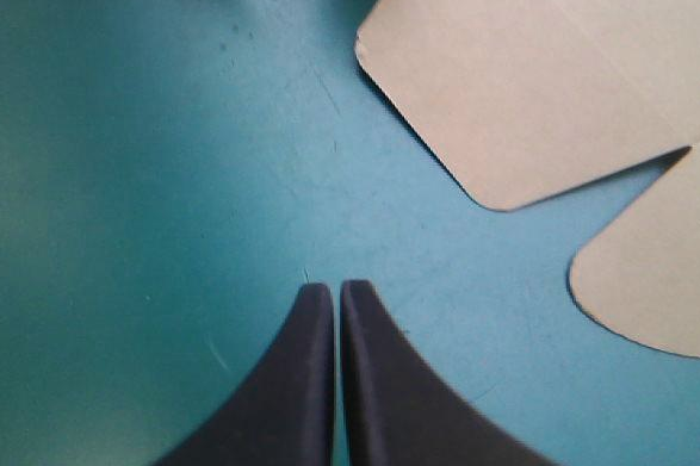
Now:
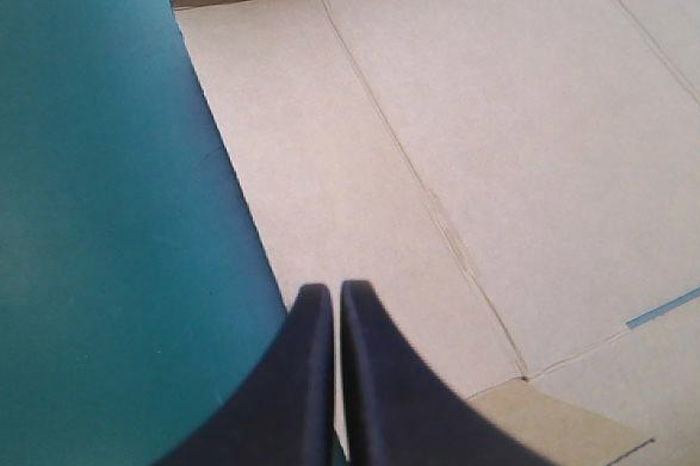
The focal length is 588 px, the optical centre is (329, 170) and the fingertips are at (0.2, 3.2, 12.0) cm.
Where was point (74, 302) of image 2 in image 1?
[70, 242]
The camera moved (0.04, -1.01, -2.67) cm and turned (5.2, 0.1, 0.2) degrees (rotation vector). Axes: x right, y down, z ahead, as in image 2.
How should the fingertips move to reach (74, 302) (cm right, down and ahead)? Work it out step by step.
Same point in image 1: (70, 242)
Lens distortion: small
Corrected for the turn = (70, 242) rotated by (-5.2, -0.1, -0.2) degrees = (65, 298)
Parallax in x = 65 − 74 = -9 px, too small to triangulate
Depth by eye ≈ 31.5 cm
Right of the camera ≈ -13.5 cm
Down from the camera ≈ 7.0 cm
Offset = (right, down, depth) − fingertips = (-13.5, 7.0, 31.5) − (0.2, 3.2, 12.0) = (-13.7, 3.8, 19.5) cm
Is that point where the fingertips would close? no
